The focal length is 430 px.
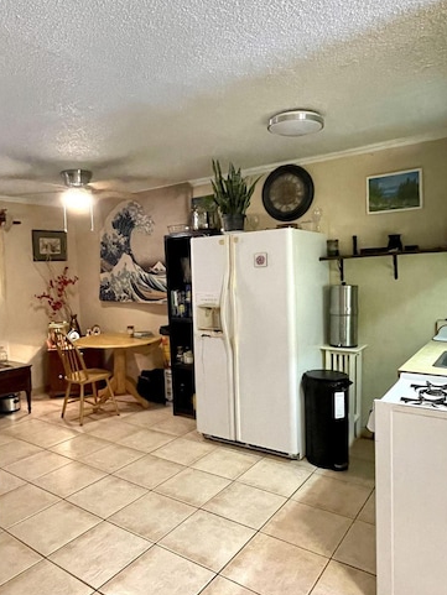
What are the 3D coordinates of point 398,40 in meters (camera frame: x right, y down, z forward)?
(0.72, -1.09, 1.88)

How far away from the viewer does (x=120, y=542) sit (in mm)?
2326

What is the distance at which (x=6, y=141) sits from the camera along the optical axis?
2799 millimetres

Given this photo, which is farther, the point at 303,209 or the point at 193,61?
the point at 303,209

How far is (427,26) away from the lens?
5.87 ft

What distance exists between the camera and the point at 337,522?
2.53 meters

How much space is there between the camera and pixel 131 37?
5.43ft

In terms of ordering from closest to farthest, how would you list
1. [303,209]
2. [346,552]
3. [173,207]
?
1. [346,552]
2. [303,209]
3. [173,207]

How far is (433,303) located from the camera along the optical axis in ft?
11.2

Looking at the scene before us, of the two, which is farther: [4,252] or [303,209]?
[4,252]

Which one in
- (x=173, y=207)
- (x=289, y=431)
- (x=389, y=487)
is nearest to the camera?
(x=389, y=487)

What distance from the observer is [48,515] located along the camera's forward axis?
2.59 meters

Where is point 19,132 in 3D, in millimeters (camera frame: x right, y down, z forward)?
(-1329, -1062, 2653)

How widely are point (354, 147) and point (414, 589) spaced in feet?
9.75

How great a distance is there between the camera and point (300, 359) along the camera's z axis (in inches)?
130

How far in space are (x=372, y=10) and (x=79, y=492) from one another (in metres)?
3.10

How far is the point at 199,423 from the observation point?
12.2 feet

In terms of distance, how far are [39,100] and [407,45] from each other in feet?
5.88

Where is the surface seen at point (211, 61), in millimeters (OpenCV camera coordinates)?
(-65, -1050, 1902)

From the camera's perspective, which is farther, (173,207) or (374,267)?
(173,207)

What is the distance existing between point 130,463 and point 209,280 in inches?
62.4

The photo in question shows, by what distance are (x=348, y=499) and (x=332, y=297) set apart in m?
1.51

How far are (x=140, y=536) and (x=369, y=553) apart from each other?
1.22 meters
